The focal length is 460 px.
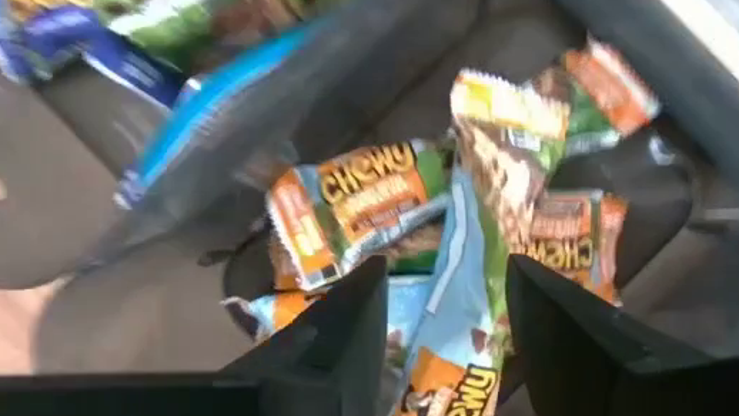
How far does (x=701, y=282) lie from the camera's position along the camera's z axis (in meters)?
0.177

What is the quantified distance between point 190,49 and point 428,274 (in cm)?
11.6

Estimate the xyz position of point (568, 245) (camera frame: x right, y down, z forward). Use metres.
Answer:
(0.073, 0.014, 0.164)

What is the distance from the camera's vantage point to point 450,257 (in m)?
0.145

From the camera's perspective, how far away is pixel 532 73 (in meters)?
0.176

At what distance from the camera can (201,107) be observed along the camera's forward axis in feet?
0.517

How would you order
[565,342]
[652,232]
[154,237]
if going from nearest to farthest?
1. [565,342]
2. [652,232]
3. [154,237]

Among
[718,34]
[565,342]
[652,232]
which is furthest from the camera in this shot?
[652,232]

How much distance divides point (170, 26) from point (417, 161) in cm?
9.6

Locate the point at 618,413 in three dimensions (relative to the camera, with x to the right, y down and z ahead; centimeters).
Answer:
(3.2, 2.6, 5.7)

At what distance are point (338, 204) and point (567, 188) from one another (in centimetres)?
9.2

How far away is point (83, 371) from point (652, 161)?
0.259 m

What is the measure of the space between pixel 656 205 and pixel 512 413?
10.4 cm

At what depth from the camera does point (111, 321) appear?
21.3 cm

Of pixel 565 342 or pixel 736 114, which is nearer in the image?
pixel 565 342

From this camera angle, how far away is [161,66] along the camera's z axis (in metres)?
0.172

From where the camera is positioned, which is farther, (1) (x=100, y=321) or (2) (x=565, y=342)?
(1) (x=100, y=321)

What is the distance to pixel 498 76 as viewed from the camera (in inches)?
7.09

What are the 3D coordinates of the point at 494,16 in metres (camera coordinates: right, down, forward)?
(0.050, -0.077, 0.179)

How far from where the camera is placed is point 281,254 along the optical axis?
172 mm

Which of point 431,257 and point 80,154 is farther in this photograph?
point 80,154

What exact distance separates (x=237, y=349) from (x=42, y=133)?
0.130 meters

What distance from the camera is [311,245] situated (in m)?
0.158
